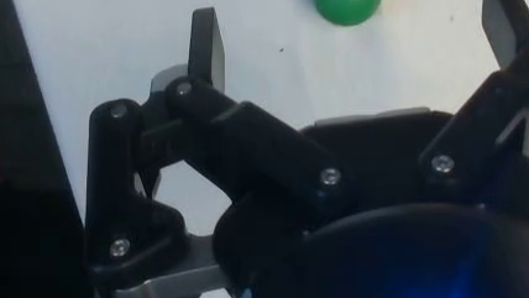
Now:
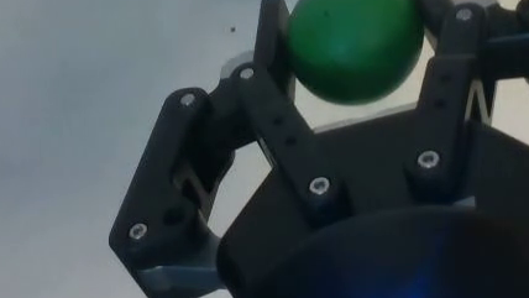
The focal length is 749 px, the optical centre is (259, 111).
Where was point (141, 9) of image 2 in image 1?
[224, 39]
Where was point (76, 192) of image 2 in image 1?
[189, 177]
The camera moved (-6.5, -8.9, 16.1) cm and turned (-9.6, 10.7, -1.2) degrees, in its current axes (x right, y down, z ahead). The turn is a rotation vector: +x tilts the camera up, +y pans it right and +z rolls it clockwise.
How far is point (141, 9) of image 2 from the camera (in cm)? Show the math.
Match in image 1: (224, 39)
Lens distortion: small
Corrected for the turn = (224, 39) rotated by (9.6, -10.7, 1.2) degrees = (80, -97)
Disparity in y = -97 - 9 = -106 px
Pixels from centre = -97 - 111 = -208 px
Depth = (focal length · move down - pixels from centre · move ahead) / disparity = (749 · (-8.9) - (-208) · 16.1) / (-106) = (-6666.1 - (-3348.8)) / (-106) = -3317.3 / (-106) = 31.3 cm
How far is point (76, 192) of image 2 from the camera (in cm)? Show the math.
Match in image 1: (189, 177)
Lens distortion: small
Corrected for the turn = (189, 177) rotated by (9.6, -10.7, 1.2) degrees = (43, 48)
Disparity in y = 48 - 192 = -144 px
Pixels from centre = 48 - 111 = -63 px
Depth = (focal length · move down - pixels from centre · move ahead) / disparity = (749 · (-8.9) - (-63) · 16.1) / (-144) = (-6666.1 - (-1014.3)) / (-144) = -5651.8 / (-144) = 39.2 cm
